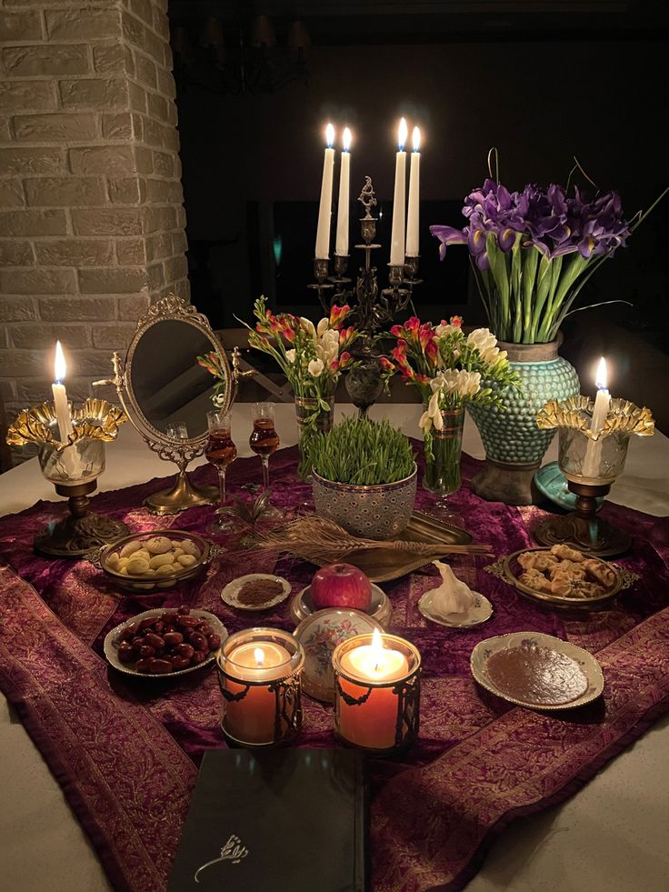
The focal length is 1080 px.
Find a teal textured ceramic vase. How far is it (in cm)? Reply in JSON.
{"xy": [521, 422], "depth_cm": 169.6}
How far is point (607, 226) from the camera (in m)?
1.612
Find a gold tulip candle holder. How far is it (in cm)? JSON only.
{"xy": [73, 472], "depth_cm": 158.8}
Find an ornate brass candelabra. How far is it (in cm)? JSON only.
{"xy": [365, 300], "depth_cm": 182.7}
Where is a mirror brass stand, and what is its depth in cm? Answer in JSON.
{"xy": [164, 388], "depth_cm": 179.8}
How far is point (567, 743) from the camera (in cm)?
120.5
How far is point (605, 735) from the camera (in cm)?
121.5
